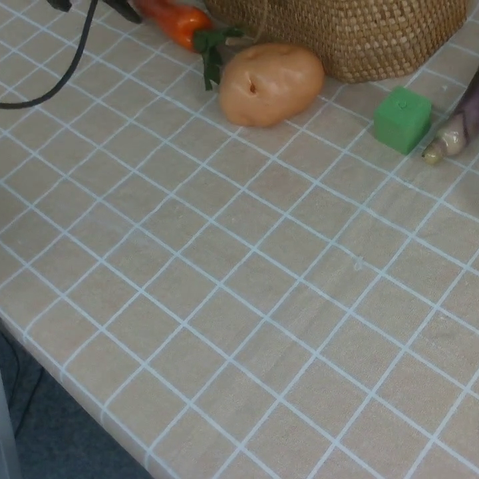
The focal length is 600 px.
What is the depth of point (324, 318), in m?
0.442
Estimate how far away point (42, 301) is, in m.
0.481
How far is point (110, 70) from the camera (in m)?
0.622
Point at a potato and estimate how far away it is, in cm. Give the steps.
Location: (272, 78)
Edge pixels: (220, 82), (321, 88)
Size in the image = √((321 − 220)² + (88 − 82)²) = 101 px
Physical size ≈ 8.7 cm
Depth = focal length × physical size / size in the image = 600 × 8.7 / 101 = 51.7 cm
